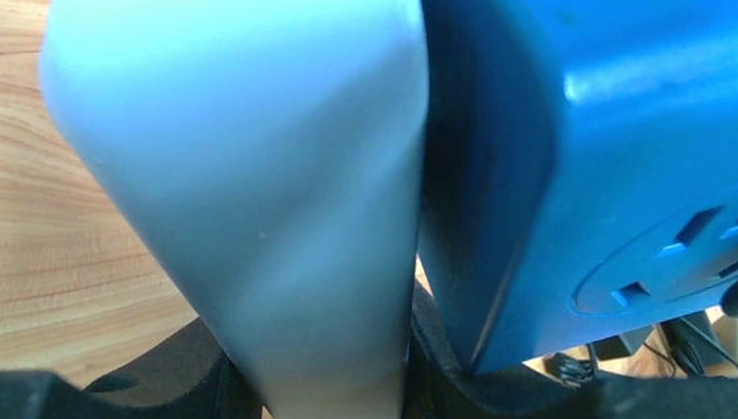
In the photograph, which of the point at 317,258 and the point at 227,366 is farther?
the point at 227,366

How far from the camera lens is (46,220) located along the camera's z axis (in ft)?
0.540

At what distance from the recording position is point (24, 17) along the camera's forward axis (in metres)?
0.184

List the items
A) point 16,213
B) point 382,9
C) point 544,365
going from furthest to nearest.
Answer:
point 544,365 > point 16,213 > point 382,9

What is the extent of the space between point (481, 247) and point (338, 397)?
55 mm

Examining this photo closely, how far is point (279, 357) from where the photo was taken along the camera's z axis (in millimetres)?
83

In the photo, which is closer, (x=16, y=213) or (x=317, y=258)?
(x=317, y=258)

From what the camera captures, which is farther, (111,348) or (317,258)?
(111,348)

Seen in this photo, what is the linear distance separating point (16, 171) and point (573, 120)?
17.1cm

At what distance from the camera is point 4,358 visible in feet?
0.473

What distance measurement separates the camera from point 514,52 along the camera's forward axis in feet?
0.143

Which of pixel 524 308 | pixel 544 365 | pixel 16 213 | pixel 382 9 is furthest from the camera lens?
pixel 544 365

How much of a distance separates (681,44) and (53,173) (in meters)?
0.178

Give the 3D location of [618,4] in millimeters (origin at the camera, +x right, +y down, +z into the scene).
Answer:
(18, -15, 42)

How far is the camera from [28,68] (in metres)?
0.178

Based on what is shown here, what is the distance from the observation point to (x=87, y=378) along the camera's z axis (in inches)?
6.16

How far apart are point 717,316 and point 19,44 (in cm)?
50.5

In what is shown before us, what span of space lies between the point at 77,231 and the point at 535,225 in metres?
0.158

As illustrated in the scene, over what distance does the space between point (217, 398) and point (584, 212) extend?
0.054 m

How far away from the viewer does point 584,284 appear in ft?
0.204

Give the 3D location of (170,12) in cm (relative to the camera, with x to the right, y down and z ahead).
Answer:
(-1.5, -1.5, 4.3)

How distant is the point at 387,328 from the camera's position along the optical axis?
0.081 meters

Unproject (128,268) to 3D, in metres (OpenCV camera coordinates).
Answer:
(-0.077, 0.019, 0.177)
